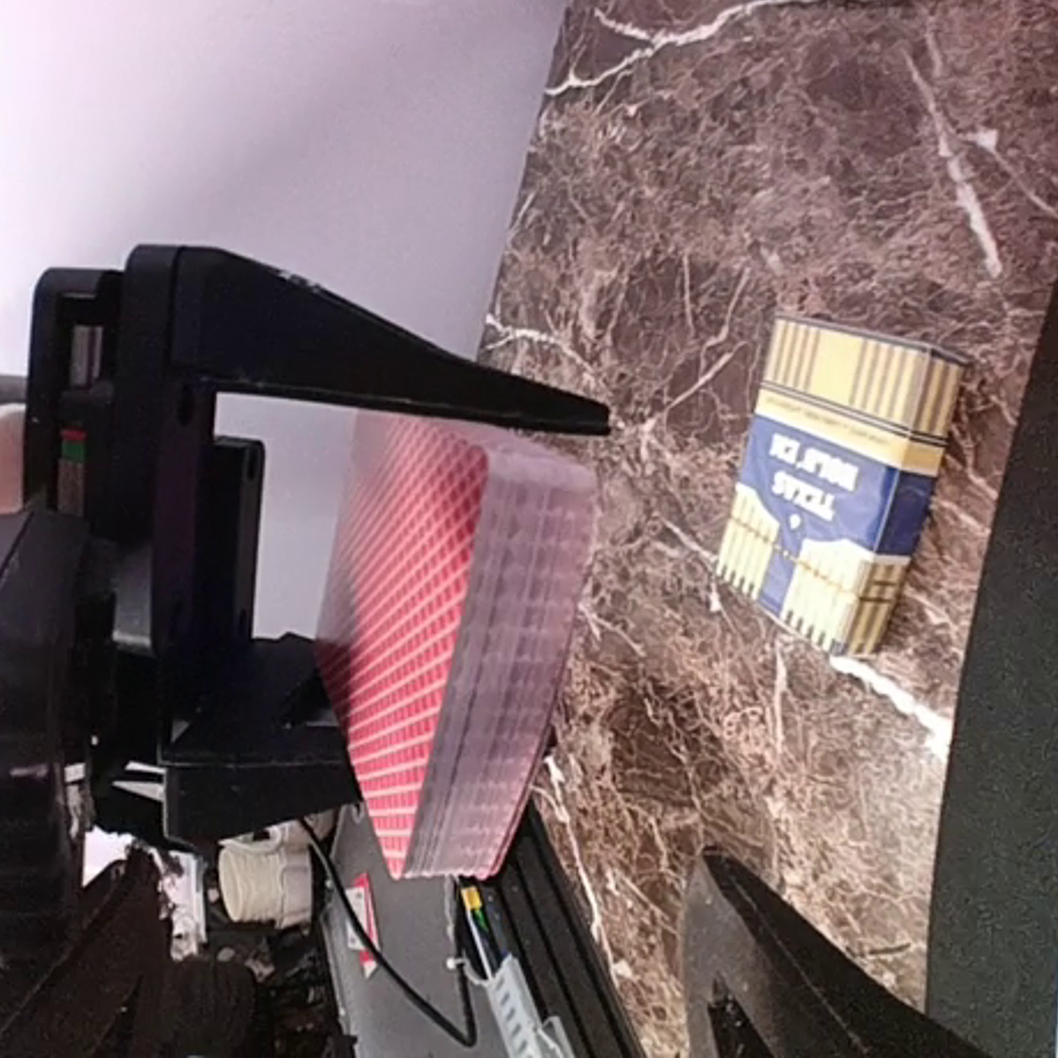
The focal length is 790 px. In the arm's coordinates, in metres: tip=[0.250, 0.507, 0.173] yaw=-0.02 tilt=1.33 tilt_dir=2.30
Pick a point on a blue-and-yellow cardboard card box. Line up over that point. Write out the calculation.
Blue-and-yellow cardboard card box: at (854, 406)
Where the gripper would land: (1038, 788)
Error right in the picture ≈ -0.028 m
Error up in the picture ≈ 0.110 m
Picture right, in the arm's axes = (cos(yaw), sin(yaw)) = (cos(-0.02), sin(-0.02)) = (1.000, -0.020)
Picture up, in the arm's axes = (-sin(yaw), cos(yaw)) = (0.020, 1.000)
Move = error right * picture right + error up * picture up = -0.028 * (1.000, -0.020) + 0.110 * (0.020, 1.000) = (-0.026, 0.111) m
New position = tip + move = (0.250, 0.507) + (-0.026, 0.111) = (0.224, 0.618) m
Length of the move = sqrt((-0.026)^2 + 0.111^2) = 0.114 m
Lined up to begin with (within 0.02 m)? 0.114 >= 0.02, so no
